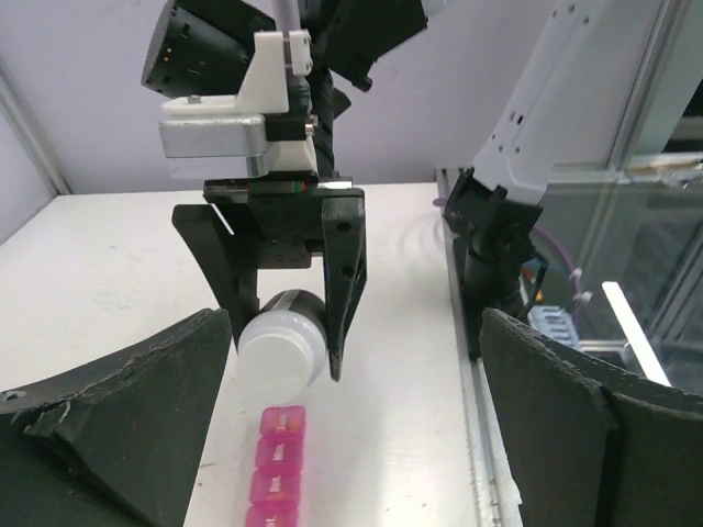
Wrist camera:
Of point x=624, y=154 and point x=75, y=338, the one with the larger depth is point x=624, y=154.
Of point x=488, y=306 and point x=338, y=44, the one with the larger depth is point x=488, y=306.
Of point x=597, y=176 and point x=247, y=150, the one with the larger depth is point x=597, y=176.
